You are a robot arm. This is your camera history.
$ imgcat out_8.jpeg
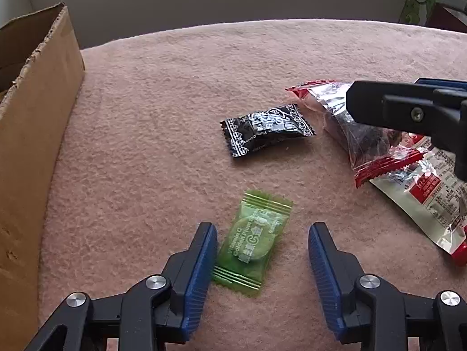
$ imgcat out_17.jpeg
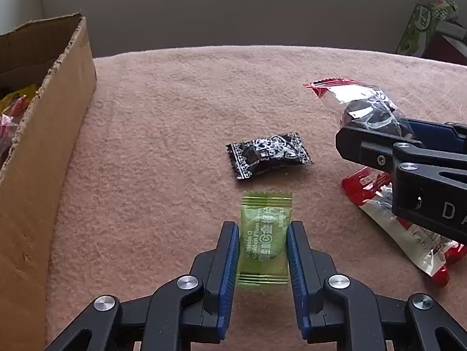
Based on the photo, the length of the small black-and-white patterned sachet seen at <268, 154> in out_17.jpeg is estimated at 5.0 centimeters.
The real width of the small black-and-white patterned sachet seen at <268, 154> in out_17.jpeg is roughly 2.2 centimeters.
